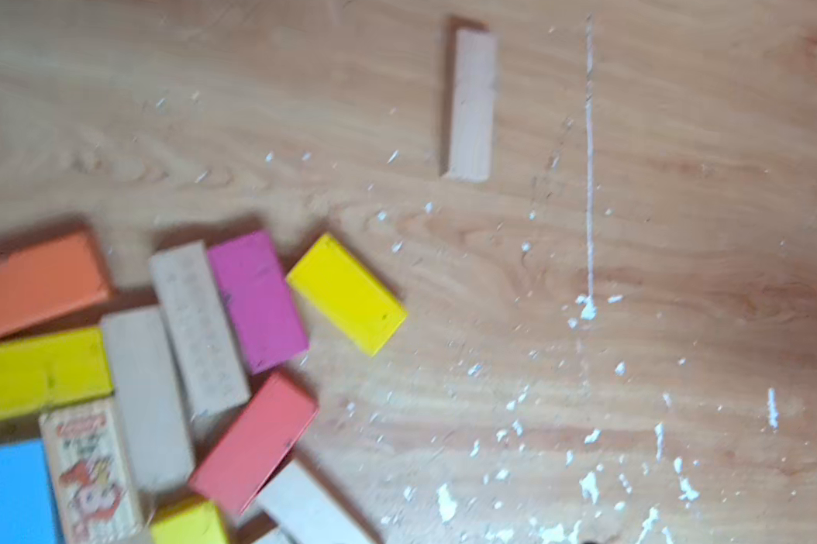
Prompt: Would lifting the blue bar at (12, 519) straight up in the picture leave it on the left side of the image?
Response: yes

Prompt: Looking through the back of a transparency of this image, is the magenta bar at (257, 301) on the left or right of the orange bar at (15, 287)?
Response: left

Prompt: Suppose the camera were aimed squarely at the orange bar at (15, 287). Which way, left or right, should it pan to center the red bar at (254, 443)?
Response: right

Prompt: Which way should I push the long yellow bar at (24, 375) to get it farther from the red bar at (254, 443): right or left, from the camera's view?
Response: left

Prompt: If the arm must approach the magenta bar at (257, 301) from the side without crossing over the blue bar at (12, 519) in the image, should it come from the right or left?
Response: right

